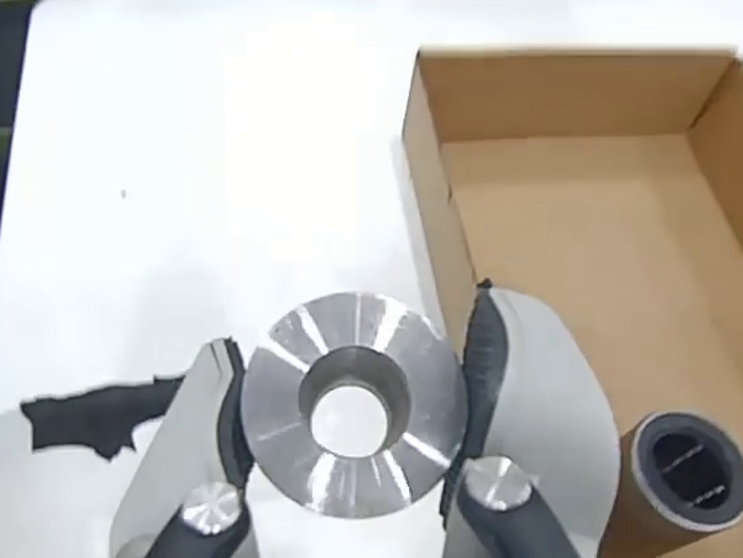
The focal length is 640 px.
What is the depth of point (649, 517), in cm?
24.6
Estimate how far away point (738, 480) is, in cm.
24.8
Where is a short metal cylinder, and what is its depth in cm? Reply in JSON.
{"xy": [681, 464], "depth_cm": 26.7}
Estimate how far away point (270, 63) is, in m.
0.444
